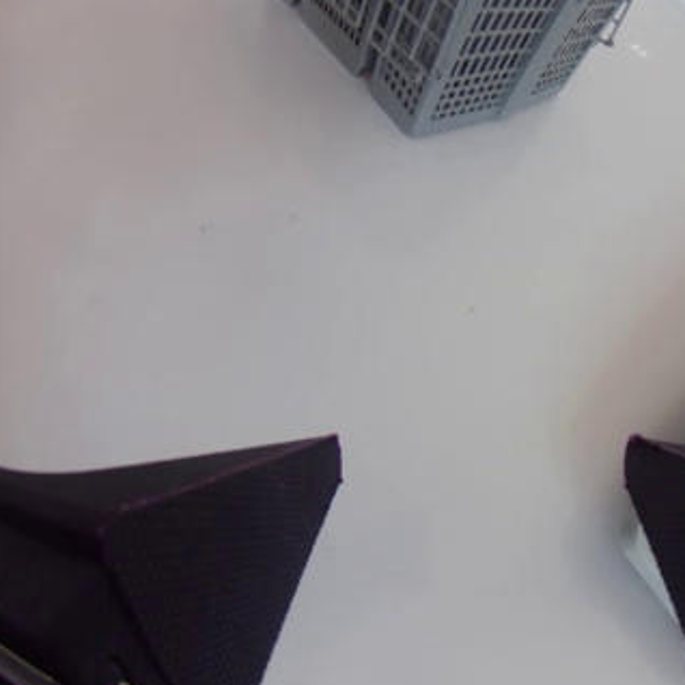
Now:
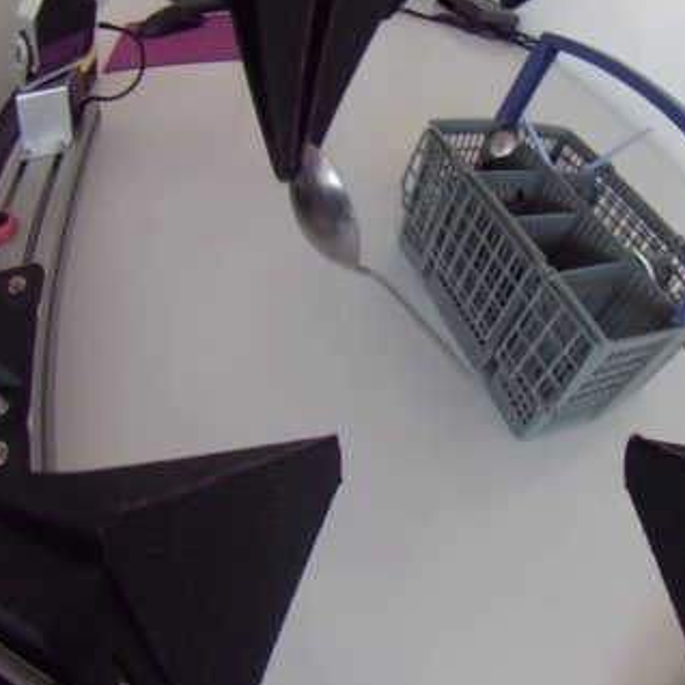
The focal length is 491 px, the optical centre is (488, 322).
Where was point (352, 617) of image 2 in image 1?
[214, 364]
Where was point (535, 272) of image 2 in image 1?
out of view
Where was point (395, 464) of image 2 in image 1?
[261, 178]
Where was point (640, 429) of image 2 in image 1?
[563, 135]
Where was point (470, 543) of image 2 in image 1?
[357, 254]
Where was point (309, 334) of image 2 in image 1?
[168, 77]
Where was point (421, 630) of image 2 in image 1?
[301, 369]
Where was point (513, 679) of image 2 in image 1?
[431, 427]
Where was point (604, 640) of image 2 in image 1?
[546, 371]
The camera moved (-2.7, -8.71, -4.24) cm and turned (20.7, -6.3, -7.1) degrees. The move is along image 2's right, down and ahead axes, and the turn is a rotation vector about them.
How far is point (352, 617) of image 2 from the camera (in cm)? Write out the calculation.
Same point in image 1: (214, 364)
Lens distortion: too large to triangulate
Depth by eye ≈ 21.9 cm
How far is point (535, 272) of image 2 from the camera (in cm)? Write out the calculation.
Same point in image 1: out of view, so can't triangulate
Depth by eye ≈ 27.2 cm
